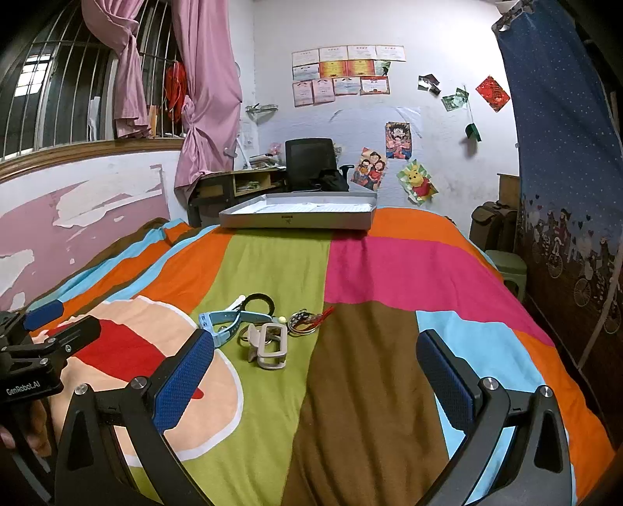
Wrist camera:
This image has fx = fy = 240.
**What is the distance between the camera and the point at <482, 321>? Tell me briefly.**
The point at <482, 321> is at a depth of 10.5 inches.

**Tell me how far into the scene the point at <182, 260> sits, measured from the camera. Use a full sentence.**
From the viewpoint of this photo, the point at <182, 260> is 18.4 inches away.

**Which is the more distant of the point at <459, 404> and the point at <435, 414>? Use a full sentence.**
Comparing the point at <435, 414> and the point at <459, 404>, the more distant object is the point at <435, 414>.

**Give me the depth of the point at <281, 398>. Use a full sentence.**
The distance between the lens and the point at <281, 398> is 8.6 inches.

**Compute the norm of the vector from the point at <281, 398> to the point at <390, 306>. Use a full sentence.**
The segment joining the point at <281, 398> and the point at <390, 306> has a length of 7.2 inches.

